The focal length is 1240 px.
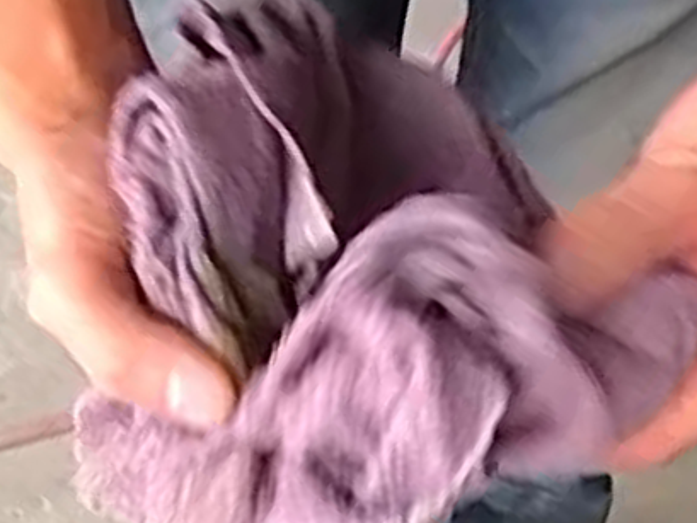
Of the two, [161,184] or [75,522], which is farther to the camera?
[75,522]

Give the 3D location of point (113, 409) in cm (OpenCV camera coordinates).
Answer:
(-6.3, 4.0, 32.6)

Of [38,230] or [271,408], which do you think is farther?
[38,230]

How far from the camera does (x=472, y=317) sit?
27.6 cm

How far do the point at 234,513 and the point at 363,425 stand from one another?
0.049m

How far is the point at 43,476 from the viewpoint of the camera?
43.31 inches

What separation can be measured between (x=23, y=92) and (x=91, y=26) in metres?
0.030

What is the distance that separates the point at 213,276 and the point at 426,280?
0.174 ft

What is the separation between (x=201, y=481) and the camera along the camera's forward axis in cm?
29.2

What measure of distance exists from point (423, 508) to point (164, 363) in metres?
0.074

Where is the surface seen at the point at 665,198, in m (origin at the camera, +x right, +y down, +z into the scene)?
(0.072, -0.014, 0.292)

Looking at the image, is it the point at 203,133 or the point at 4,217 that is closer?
the point at 203,133

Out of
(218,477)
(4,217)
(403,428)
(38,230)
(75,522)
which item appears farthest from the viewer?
(4,217)

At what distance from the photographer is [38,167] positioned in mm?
333

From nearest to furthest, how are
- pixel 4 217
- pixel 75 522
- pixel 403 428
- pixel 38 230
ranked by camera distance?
pixel 403 428 < pixel 38 230 < pixel 75 522 < pixel 4 217

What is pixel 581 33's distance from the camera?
630 millimetres

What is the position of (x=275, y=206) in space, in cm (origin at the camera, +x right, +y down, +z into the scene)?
(-1.9, -1.4, 31.8)

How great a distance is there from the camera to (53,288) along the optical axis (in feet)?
0.988

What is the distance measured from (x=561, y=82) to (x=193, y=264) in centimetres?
39.3

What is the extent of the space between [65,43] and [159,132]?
0.209 ft

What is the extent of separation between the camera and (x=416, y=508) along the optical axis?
251 millimetres

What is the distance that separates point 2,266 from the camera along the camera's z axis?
1325 millimetres

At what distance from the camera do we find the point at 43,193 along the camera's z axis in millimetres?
327
